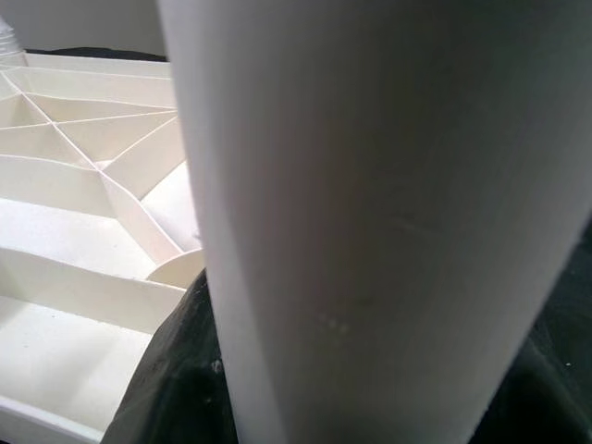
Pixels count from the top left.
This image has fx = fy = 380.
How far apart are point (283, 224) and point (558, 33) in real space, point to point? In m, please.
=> 0.038 m
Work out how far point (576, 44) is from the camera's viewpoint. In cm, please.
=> 4.1 cm
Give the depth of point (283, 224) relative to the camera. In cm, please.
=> 5.0 cm
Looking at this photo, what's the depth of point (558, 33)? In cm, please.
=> 4.0 cm
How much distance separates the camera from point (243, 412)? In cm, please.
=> 6.3 cm
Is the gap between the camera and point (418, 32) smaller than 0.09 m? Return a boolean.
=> True
